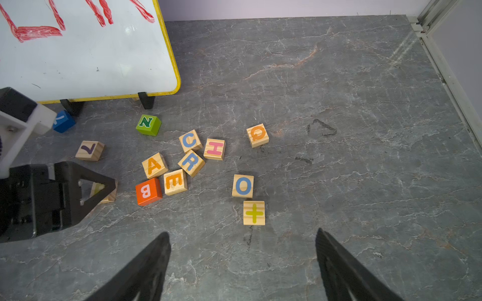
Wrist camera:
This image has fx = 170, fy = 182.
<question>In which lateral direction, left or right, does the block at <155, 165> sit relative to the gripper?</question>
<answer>Left</answer>
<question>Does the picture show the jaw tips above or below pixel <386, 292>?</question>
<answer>Above</answer>
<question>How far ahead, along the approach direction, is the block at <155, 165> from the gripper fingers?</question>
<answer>Approx. 16.6 centimeters</answer>
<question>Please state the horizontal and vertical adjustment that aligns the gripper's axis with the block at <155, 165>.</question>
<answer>14.1 centimeters to the left, 5.7 centimeters down</answer>
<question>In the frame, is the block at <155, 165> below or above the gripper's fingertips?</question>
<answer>Above</answer>
